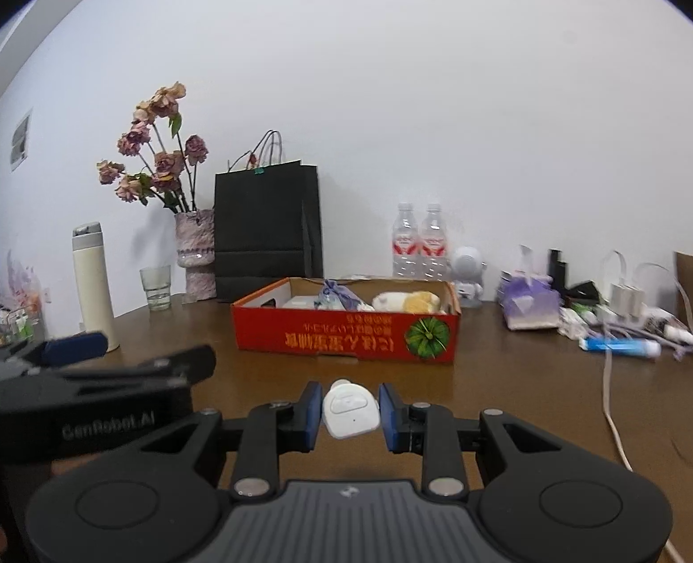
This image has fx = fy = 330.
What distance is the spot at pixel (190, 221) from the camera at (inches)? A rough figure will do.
Its depth is about 30in.

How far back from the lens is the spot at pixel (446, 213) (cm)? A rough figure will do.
Around 74cm.

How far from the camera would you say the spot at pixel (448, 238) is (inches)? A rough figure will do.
It's 29in away.

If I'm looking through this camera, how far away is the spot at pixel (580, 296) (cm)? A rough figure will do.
Estimated at 63cm.

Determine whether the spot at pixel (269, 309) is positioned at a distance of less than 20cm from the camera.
No.

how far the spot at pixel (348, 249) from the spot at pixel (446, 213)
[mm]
Roughly 253mm in a straight line.

